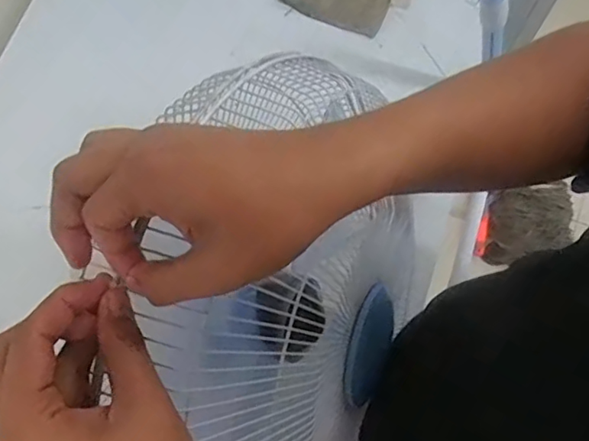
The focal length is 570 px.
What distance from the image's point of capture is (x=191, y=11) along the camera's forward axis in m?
0.87

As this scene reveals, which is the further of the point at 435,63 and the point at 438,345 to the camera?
the point at 435,63

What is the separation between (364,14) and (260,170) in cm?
64.6

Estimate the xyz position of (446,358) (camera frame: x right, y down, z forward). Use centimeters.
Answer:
(13.3, 12.1, 50.6)

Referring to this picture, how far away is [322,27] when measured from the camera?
818mm

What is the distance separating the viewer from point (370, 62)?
81.6 cm

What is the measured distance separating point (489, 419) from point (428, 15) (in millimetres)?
575

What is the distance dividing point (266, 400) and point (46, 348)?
0.846ft

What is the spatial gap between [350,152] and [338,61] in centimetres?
57.3

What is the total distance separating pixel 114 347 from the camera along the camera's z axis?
0.27m

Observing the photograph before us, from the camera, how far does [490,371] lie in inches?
19.37

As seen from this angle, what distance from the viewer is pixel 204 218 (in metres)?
0.25

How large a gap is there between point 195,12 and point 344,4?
0.23 metres

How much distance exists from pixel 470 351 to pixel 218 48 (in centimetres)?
57.2

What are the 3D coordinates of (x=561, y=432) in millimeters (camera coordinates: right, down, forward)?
(215, 171, 466)

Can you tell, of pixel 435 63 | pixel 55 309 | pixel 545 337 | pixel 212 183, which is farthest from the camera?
pixel 435 63

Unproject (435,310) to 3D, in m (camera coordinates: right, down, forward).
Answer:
(0.124, 0.080, 0.509)

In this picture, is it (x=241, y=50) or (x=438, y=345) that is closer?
(x=438, y=345)

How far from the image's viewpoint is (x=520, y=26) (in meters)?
1.02

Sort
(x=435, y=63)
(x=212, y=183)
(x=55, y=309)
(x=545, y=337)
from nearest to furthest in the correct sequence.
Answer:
1. (x=212, y=183)
2. (x=55, y=309)
3. (x=545, y=337)
4. (x=435, y=63)

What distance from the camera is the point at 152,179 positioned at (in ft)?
0.81

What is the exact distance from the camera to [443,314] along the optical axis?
0.51 meters

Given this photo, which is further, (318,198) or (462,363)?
(462,363)
